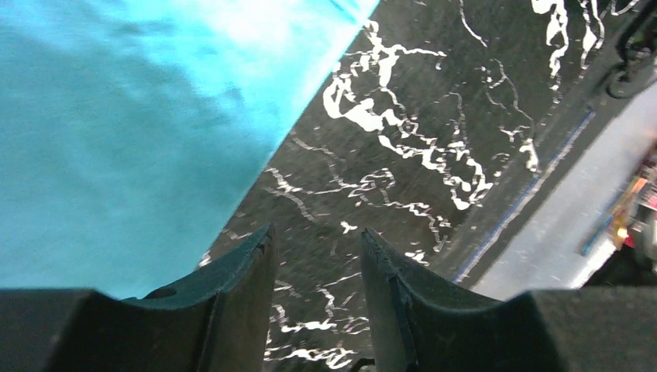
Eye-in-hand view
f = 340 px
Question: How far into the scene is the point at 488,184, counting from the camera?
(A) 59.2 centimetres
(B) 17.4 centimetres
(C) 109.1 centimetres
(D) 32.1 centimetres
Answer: (D) 32.1 centimetres

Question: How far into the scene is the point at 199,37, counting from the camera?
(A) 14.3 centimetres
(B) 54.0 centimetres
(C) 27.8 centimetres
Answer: (A) 14.3 centimetres

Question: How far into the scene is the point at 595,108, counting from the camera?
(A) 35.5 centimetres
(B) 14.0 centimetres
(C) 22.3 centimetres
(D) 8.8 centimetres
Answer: (A) 35.5 centimetres

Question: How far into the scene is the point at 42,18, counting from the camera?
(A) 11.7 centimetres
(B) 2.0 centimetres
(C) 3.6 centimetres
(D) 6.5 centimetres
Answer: (A) 11.7 centimetres

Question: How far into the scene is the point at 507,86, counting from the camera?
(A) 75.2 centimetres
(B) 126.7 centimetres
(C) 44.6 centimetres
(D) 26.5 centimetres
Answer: (D) 26.5 centimetres

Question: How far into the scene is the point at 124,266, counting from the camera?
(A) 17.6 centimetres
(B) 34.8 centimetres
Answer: (A) 17.6 centimetres

